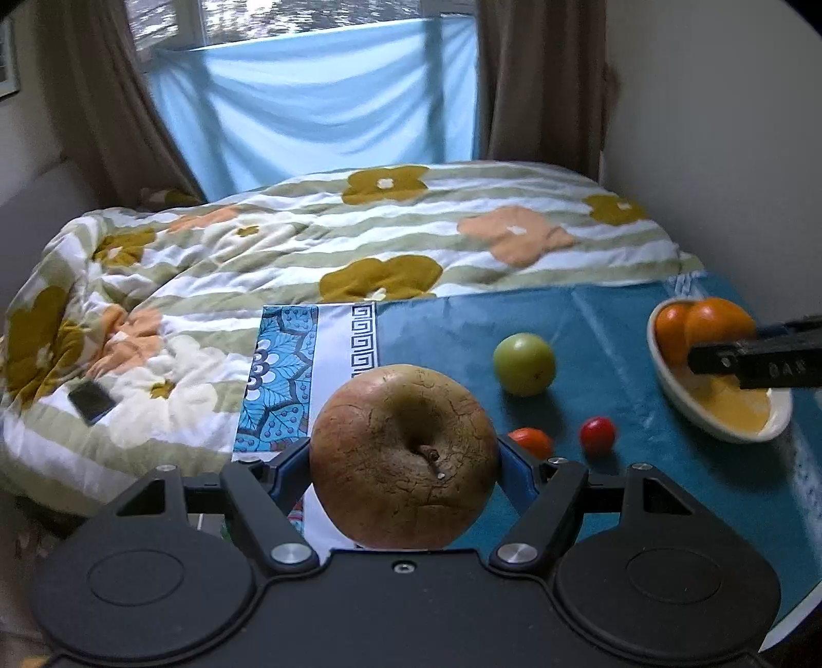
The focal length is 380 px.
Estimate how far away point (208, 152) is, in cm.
128.5
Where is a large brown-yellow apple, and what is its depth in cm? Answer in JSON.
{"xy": [404, 454], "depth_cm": 11.6}
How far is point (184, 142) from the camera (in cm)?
122.1
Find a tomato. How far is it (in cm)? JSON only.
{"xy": [597, 434], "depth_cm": 26.7}
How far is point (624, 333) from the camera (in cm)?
37.2
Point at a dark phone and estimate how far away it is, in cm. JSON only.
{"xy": [91, 401], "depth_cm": 58.0}
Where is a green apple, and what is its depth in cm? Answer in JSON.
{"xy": [523, 364], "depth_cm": 29.7}
